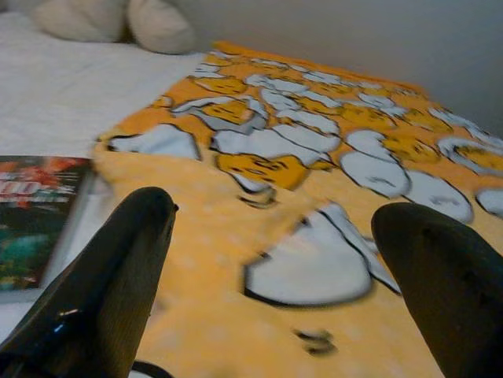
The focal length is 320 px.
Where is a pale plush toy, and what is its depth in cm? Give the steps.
Position in the image: (158, 27)
Opposite edges: (39, 26), (191, 26)
Apparent size = 191 − 39 = 152 px
True size ≈ 45.4 cm
Distance from the camera = focal length × true size ÷ apparent size = 320 × 45.4 ÷ 152 = 95.6 cm
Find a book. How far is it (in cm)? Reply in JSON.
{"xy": [44, 189], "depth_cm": 33.2}
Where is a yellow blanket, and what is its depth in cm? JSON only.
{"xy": [278, 153], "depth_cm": 49.9}
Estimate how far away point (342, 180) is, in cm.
45.4
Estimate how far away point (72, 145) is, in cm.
42.7
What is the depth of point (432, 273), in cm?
7.5
